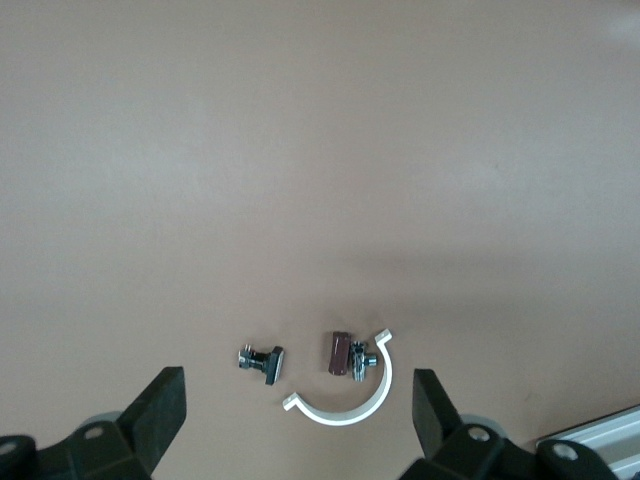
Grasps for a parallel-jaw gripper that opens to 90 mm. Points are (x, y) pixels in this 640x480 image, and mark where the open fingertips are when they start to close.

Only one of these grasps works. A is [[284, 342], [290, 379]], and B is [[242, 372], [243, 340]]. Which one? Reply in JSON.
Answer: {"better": "B", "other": "slips"}

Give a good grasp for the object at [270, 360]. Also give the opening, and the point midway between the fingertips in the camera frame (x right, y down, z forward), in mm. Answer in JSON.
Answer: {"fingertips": [[260, 383], [262, 346]], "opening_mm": 60, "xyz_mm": [-95, 185, 593]}

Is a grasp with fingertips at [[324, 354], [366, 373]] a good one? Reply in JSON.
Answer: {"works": true}

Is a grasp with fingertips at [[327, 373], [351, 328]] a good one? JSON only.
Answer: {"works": true}

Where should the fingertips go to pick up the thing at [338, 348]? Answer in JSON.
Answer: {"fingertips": [[329, 334], [368, 373]]}

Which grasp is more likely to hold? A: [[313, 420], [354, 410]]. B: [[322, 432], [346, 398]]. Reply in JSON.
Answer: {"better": "B", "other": "finger_hits_object"}

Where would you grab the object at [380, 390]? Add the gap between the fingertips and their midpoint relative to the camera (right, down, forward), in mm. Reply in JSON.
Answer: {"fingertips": [[357, 396], [366, 419]], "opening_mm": 44, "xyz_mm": [62, 261, 615]}

